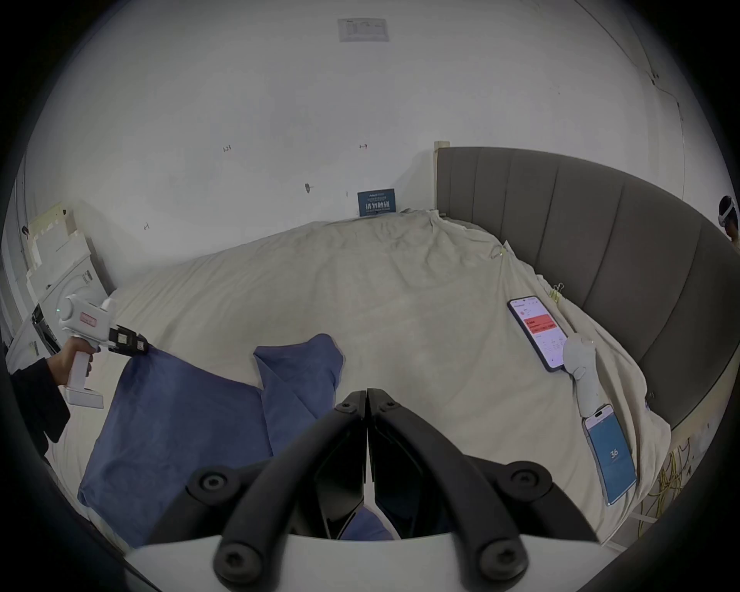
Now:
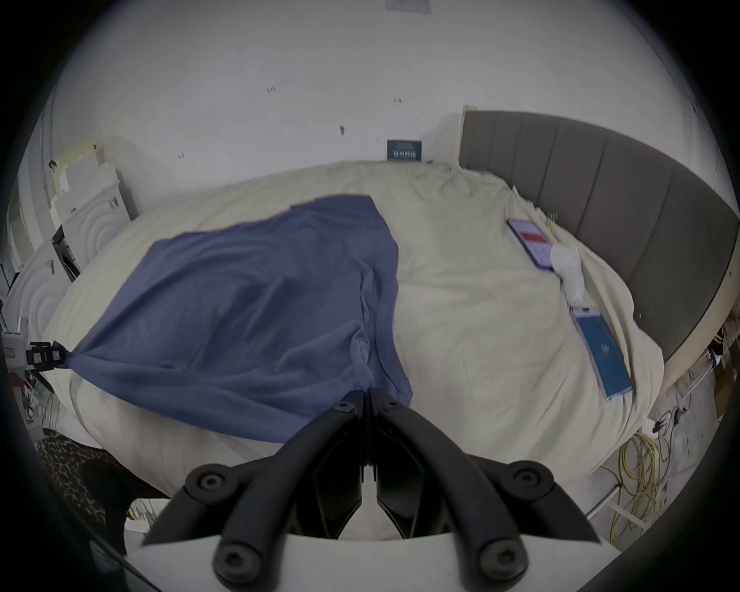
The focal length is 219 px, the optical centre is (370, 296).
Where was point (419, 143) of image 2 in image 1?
[391, 192]
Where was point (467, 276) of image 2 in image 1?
[473, 420]
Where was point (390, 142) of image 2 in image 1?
[361, 195]
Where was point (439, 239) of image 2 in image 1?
[436, 363]
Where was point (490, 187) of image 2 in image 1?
[479, 246]
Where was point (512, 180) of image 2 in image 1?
[503, 233]
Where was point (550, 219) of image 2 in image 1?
[556, 289]
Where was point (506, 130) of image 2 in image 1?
[490, 172]
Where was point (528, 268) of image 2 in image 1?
[539, 379]
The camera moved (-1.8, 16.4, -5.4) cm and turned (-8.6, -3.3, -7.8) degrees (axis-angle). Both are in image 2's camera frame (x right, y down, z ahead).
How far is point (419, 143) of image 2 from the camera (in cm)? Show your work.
In image 1: (391, 192)
Lens distortion: too large to triangulate
Depth by eye: about 92.7 cm
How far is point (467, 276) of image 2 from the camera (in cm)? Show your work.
In image 1: (473, 420)
Lens distortion: too large to triangulate
Depth by eye: about 29.2 cm
